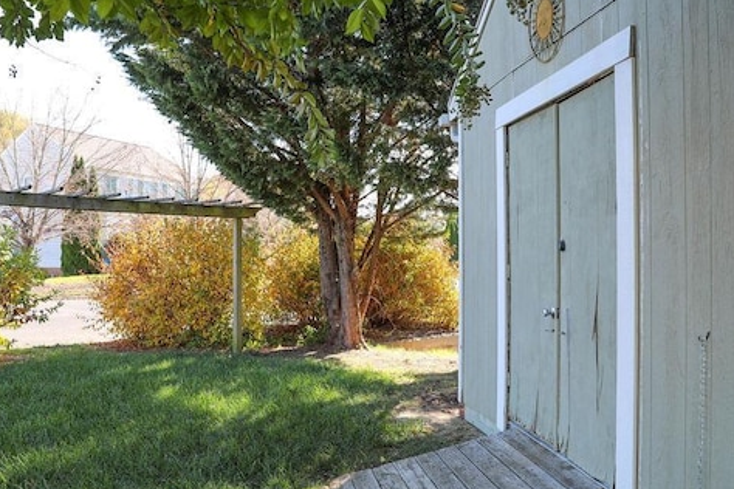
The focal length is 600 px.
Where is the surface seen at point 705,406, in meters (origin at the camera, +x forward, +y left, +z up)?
(2.43, -1.31, -0.63)

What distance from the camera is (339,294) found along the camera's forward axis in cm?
927

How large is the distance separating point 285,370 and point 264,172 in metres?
2.79

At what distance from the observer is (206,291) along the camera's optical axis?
29.2 feet

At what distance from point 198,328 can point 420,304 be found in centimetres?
431

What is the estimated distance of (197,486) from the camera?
3.27 m

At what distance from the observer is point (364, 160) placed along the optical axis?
7822 mm

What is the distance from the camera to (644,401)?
2785mm

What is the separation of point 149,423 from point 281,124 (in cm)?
423

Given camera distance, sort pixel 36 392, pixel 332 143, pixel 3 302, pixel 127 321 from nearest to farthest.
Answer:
pixel 332 143 < pixel 36 392 < pixel 3 302 < pixel 127 321

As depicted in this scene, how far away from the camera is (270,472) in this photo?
3.56m

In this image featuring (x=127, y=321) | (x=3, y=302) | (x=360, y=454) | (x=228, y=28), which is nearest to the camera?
(x=228, y=28)

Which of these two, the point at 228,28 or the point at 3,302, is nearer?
the point at 228,28

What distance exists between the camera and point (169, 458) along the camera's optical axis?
363 cm

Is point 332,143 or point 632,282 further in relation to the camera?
point 632,282

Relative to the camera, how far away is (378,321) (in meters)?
11.3

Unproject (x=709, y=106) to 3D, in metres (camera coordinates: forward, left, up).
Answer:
(2.43, -1.32, 0.53)

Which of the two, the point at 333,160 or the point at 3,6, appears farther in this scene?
the point at 333,160

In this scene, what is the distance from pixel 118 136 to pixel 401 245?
14.4m

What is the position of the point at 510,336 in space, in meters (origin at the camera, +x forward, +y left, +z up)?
(4.26, -1.00, -0.65)

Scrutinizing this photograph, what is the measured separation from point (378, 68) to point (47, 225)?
43.5 feet

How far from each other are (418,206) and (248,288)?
9.49 feet

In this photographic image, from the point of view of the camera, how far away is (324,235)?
9.03 metres
